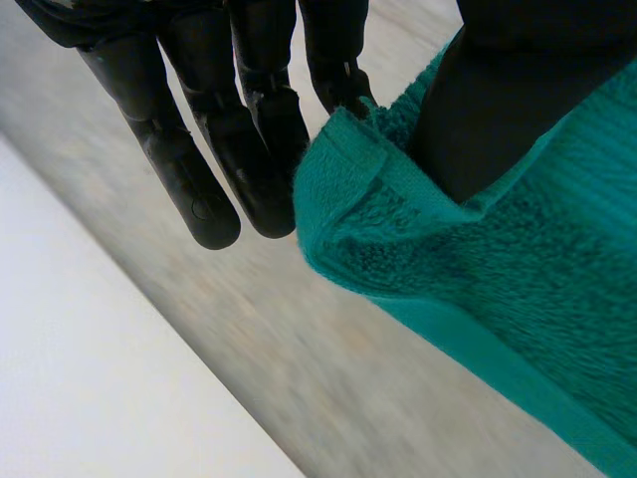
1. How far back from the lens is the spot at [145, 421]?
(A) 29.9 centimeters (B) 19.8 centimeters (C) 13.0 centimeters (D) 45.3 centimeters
(D)
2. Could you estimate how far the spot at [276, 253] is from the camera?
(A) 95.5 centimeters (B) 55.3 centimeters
(B)
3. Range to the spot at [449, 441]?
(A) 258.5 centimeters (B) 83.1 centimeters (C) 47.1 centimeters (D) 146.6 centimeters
(C)
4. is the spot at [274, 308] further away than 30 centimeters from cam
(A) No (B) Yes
(B)
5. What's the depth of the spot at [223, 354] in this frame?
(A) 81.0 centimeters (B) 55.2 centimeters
(B)
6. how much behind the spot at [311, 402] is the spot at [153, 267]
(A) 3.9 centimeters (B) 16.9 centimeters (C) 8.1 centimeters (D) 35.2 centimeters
(C)
